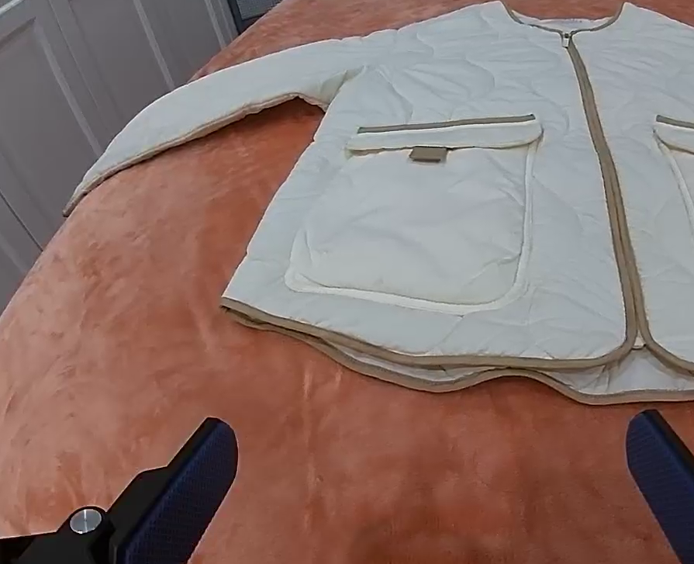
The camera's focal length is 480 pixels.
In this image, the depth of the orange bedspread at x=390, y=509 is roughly 24.5 cm.
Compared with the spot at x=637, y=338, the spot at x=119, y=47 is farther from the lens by 93.3 cm.
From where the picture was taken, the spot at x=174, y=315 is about 38.4 cm away.
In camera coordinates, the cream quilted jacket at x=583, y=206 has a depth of 33.1 cm.
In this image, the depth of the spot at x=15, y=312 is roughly 45.6 cm.
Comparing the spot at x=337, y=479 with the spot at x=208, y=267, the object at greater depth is the spot at x=208, y=267.
